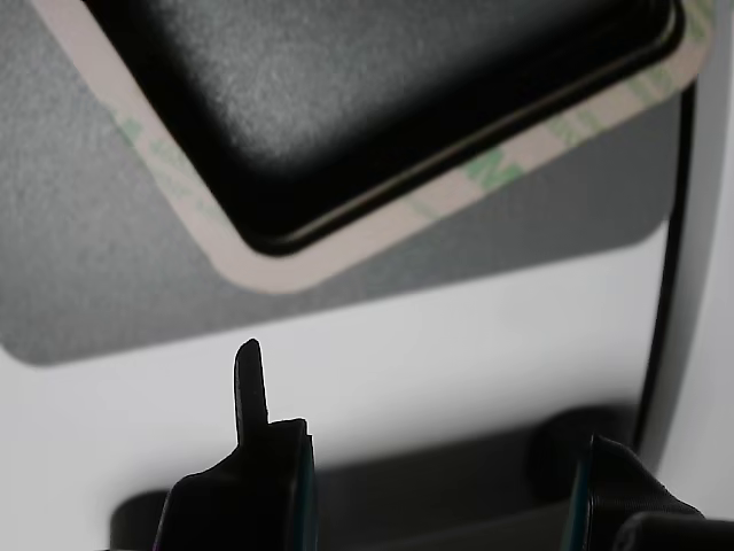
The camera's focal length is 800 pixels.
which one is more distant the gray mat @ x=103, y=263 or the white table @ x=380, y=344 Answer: The white table.
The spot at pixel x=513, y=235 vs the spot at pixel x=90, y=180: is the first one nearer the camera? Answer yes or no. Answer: No.
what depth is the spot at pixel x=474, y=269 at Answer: 27.4cm.
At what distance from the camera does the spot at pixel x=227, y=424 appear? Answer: 29.6cm.
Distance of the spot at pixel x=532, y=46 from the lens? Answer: 22.4cm.
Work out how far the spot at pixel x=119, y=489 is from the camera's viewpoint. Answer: 31.0cm.
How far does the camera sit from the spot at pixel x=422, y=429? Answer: 31.9cm.
